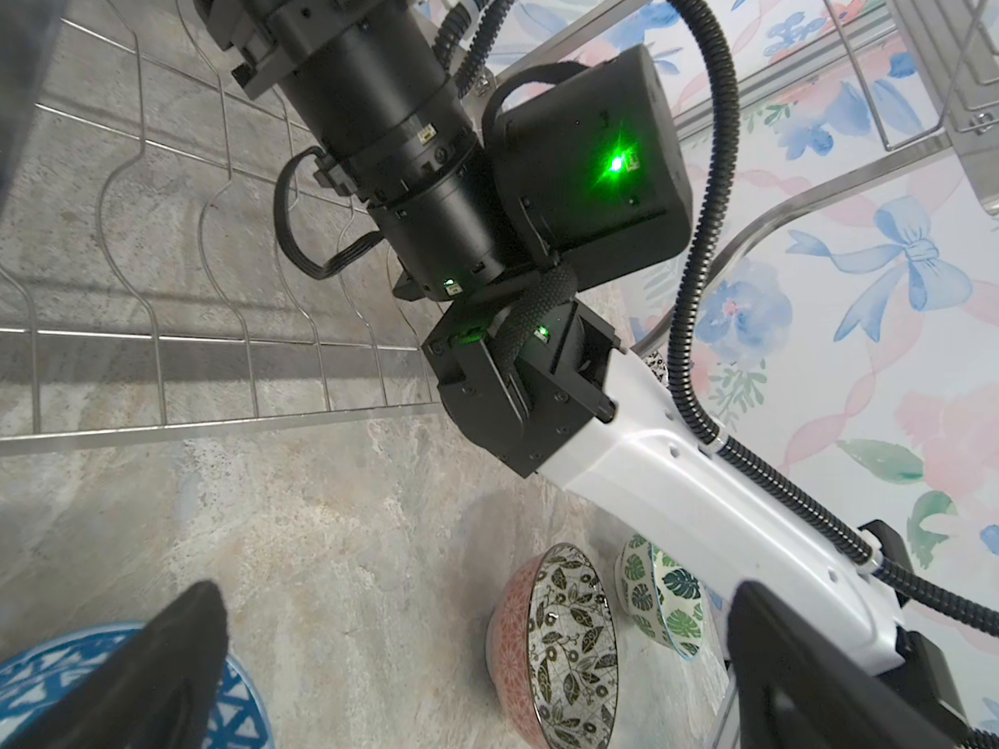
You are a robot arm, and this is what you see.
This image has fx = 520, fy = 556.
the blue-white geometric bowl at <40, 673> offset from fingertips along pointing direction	0.027m
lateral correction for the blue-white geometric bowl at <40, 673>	left by 0.122m
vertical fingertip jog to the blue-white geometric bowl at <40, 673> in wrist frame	down by 0.062m
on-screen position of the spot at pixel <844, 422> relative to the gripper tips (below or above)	above
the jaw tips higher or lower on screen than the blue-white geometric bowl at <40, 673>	higher
